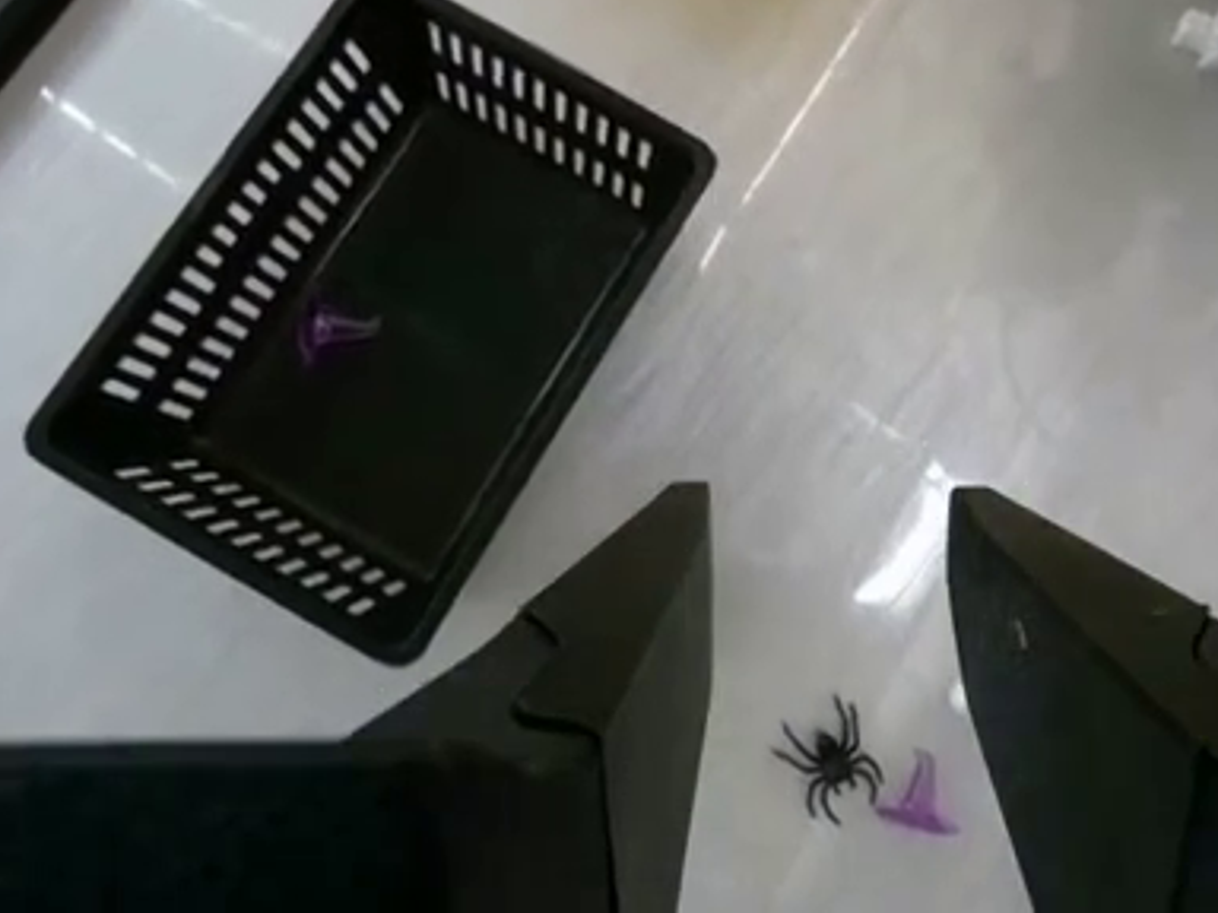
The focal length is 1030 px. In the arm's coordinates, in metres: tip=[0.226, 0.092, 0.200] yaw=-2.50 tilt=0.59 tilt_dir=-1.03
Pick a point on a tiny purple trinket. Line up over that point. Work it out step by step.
Tiny purple trinket: at (911, 813)
Spot straight below the gripper: (730, 577)
Error right in the image ≈ 0.053 m
Error up in the image ≈ -0.067 m
Image right, in the arm's axes = (cos(yaw), sin(yaw)) = (cos(-2.50), sin(-2.50)) = (-0.801, -0.598)
Image up, in the arm's axes = (-sin(yaw), cos(yaw)) = (0.598, -0.801)
Move = error right * image right + error up * image up = 0.053 * (-0.801, -0.598) + (-0.067) * (0.598, -0.801) = (-0.083, 0.022) m
Goal = tip + move = (0.226, 0.092) + (-0.083, 0.022) = (0.143, 0.114) m
Length of the move = sqrt((-0.083)^2 + 0.022^2) = 0.086 m
Lined up before the move (within 0.02 m)? 0.086 >= 0.02, so no
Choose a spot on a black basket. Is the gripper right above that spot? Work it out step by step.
Black basket: at (328, 375)
Spot straight below the gripper: (730, 577)
Error right in the image ≈ -0.121 m
Error up in the image ≈ 0.058 m
Image right, in the arm's axes = (cos(yaw), sin(yaw)) = (cos(-2.50), sin(-2.50)) = (-0.801, -0.598)
Image up, in the arm's axes = (-sin(yaw), cos(yaw)) = (0.598, -0.801)
Move = error right * image right + error up * image up = -0.121 * (-0.801, -0.598) + 0.058 * (0.598, -0.801) = (0.132, 0.026) m
Goal = tip + move = (0.226, 0.092) + (0.132, 0.026) = (0.358, 0.118) m
Length of the move = sqrt(0.132^2 + 0.026^2) = 0.135 m
Lined up (within 0.02 m)? 0.135 >= 0.02, so no
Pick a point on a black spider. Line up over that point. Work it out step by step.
Black spider: at (835, 765)
Spot straight below the gripper: (730, 577)
Error right in the image ≈ 0.031 m
Error up in the image ≈ -0.054 m
Image right, in the arm's axes = (cos(yaw), sin(yaw)) = (cos(-2.50), sin(-2.50)) = (-0.801, -0.598)
Image up, in the arm's axes = (-sin(yaw), cos(yaw)) = (0.598, -0.801)
Move = error right * image right + error up * image up = 0.031 * (-0.801, -0.598) + (-0.054) * (0.598, -0.801) = (-0.057, 0.025) m
Goal = tip + move = (0.226, 0.092) + (-0.057, 0.025) = (0.169, 0.117) m
Length of the move = sqrt((-0.057)^2 + 0.025^2) = 0.062 m
Lined up before the move (within 0.02 m)? 0.062 >= 0.02, so no
